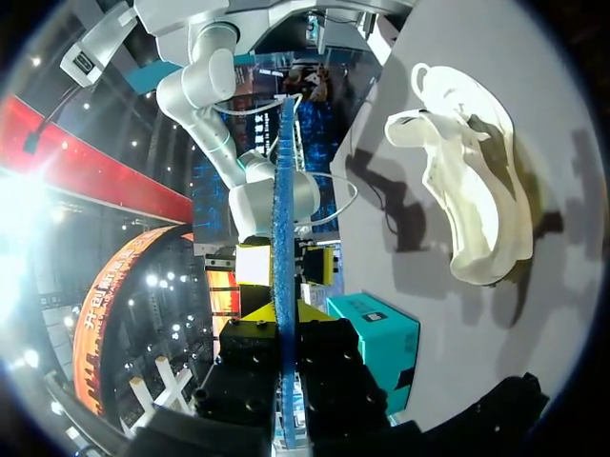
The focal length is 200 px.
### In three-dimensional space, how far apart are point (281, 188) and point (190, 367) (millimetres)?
6238 mm

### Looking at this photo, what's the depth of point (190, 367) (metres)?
3.958 m

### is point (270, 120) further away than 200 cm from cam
yes

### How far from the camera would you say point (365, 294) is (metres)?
0.673 m

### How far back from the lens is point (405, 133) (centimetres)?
16.6 cm

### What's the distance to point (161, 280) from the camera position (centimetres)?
387.2 cm

